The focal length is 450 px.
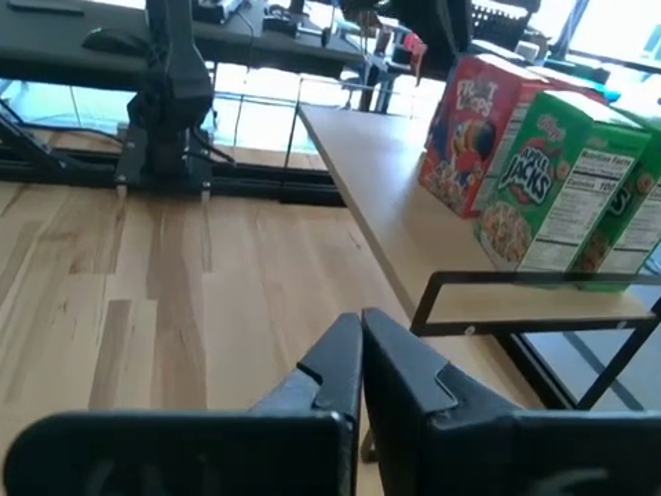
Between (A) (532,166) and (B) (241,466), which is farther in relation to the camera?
(A) (532,166)

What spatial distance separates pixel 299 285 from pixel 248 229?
0.405 ft

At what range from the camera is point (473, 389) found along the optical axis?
65 millimetres

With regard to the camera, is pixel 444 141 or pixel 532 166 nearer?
pixel 532 166

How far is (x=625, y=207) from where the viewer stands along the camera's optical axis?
306 millimetres

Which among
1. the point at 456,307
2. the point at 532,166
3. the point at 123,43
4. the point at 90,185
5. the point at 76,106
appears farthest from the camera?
the point at 123,43

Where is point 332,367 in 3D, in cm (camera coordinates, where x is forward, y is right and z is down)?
(7.2, 0.0, 1.9)

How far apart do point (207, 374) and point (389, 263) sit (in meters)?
0.19

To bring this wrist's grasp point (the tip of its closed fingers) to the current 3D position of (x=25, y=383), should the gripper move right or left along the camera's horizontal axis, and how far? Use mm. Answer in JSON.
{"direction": "left", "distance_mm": 243}

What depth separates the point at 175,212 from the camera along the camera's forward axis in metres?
0.58

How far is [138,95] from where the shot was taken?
548 millimetres

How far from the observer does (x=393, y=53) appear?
2.47 metres

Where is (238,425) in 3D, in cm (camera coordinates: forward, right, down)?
(3.5, -0.7, 1.4)

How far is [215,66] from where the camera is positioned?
0.92 metres

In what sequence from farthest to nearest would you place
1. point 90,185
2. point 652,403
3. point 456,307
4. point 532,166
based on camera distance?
point 652,403 > point 90,185 > point 532,166 > point 456,307

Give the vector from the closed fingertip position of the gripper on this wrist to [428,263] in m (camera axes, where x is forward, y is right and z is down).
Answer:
(0.219, 0.063, -0.007)

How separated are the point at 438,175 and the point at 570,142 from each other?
0.16 meters

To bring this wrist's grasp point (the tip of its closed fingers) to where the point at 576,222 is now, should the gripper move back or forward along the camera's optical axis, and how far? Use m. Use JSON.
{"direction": "forward", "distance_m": 0.189}

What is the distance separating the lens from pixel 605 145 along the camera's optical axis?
0.27 meters

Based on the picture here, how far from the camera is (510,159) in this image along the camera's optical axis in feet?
1.12

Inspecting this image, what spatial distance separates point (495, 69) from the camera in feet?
1.18

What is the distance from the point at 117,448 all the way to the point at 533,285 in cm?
33.4

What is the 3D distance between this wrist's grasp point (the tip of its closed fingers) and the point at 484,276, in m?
0.18

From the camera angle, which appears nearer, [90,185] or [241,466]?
[241,466]

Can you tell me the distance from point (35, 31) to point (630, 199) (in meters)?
1.07

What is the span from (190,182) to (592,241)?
18.71 inches

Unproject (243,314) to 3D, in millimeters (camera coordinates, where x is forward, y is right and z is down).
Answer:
(452, -89, 68)
